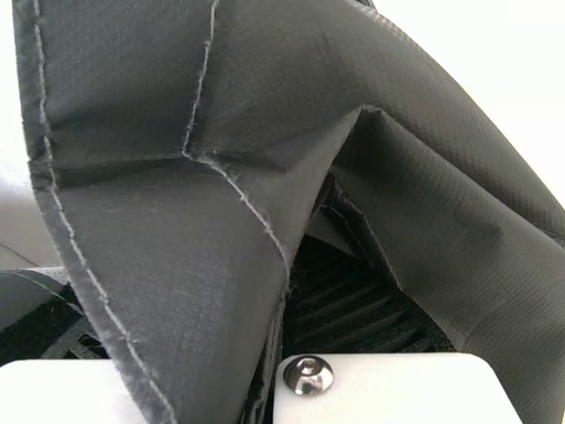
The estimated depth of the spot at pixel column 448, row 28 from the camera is 17 inches.
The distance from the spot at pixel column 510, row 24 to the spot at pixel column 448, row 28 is 2 inches.
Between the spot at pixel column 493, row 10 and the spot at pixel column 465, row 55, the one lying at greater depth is the spot at pixel column 465, row 55.
